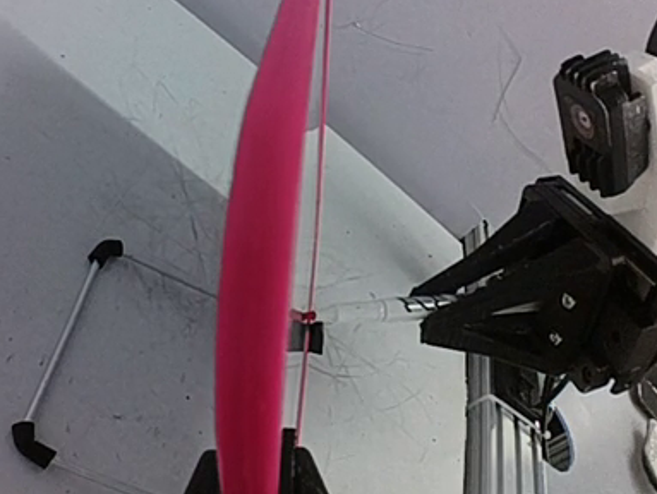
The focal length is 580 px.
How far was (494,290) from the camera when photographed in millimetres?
237

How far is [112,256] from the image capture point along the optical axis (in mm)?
360

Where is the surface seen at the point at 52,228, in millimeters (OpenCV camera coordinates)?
(-172, -8, 337)

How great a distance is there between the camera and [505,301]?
0.776 feet

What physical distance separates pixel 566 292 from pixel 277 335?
21.0cm

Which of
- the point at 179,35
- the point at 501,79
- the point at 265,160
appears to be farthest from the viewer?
the point at 501,79

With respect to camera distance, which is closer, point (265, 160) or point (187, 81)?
point (265, 160)

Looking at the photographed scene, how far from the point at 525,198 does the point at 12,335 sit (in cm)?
27.4

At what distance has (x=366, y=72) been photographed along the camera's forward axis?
684 millimetres

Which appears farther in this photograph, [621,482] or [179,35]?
[621,482]

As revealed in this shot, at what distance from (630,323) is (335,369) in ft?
0.831

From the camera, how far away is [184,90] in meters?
0.531

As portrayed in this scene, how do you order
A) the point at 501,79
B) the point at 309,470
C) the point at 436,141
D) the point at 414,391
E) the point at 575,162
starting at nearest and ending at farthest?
the point at 309,470
the point at 575,162
the point at 414,391
the point at 501,79
the point at 436,141

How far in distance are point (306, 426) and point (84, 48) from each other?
366 millimetres

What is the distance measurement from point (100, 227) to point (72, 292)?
0.195ft

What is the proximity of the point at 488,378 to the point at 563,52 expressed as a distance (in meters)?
0.381

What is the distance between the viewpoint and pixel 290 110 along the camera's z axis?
5.9 cm

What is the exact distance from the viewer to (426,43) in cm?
65.5

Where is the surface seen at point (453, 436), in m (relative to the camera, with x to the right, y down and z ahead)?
(0.112, 0.168, 0.494)

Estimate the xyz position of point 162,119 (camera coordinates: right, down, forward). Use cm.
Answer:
(-14.4, -11.0, 48.3)

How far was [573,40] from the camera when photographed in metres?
0.622

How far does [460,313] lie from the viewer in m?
0.239

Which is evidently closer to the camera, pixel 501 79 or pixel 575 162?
pixel 575 162
